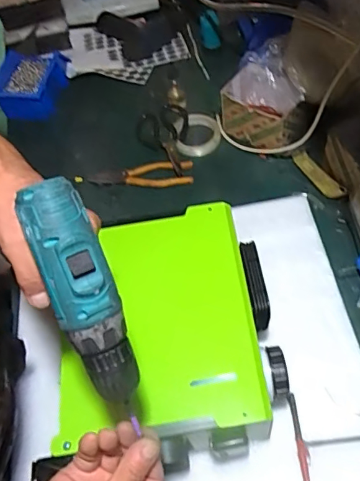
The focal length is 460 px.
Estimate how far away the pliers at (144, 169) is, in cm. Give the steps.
Opposite edges: (87, 179), (192, 176)
Actual size parallel to the image plane ≈ 20.3 cm
Apparent size = √((192 − 87)² + (179 − 176)²) = 105 px
Distance = focal length × actual size / apparent size = 460 × 20.3 / 105 = 88.9 cm
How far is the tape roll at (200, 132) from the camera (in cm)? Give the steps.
Opposite edges: (177, 140), (221, 140)
Actual size parallel to the image plane ≈ 8.7 cm
Apparent size = 221 − 177 = 44 px
Distance = focal length × actual size / apparent size = 460 × 8.7 / 44 = 91.0 cm
